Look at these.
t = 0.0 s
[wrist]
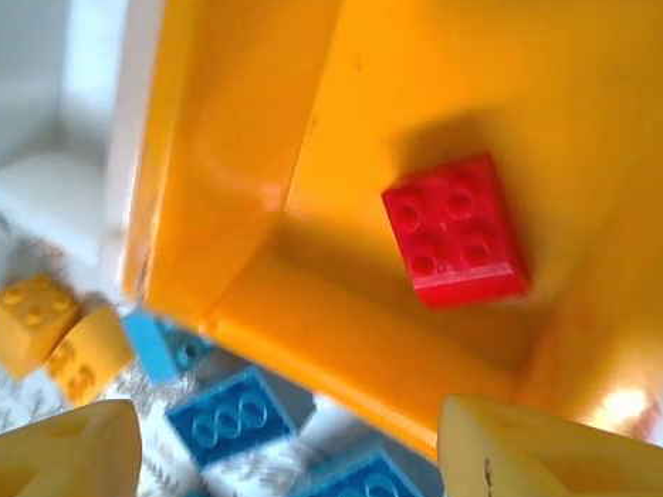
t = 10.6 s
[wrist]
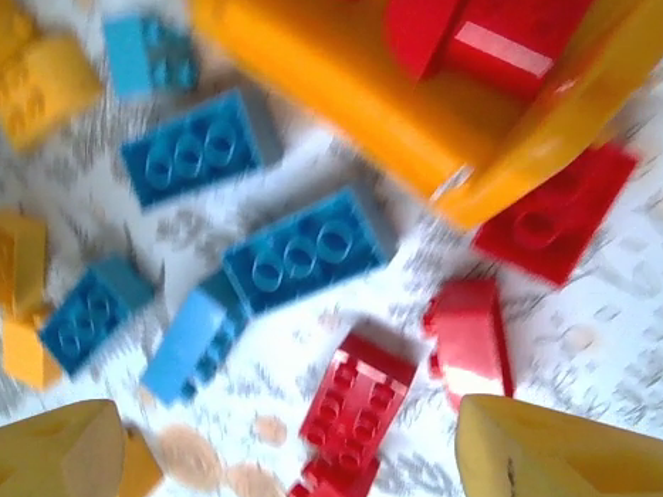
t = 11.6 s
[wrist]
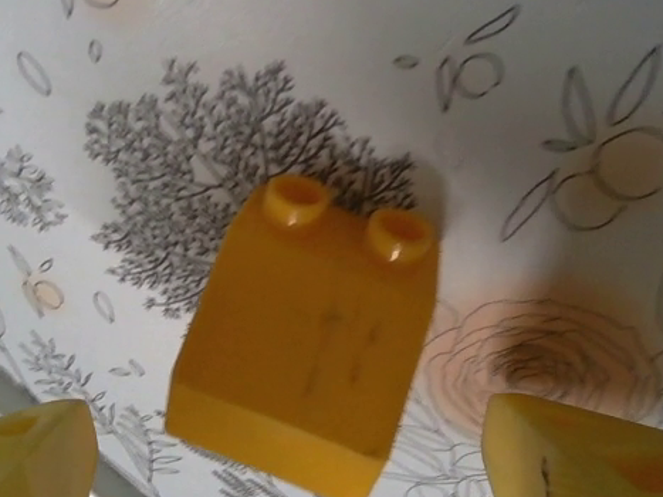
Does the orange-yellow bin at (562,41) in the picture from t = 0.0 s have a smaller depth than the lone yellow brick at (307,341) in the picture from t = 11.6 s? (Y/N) N
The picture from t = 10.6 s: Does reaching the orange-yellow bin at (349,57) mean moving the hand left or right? right
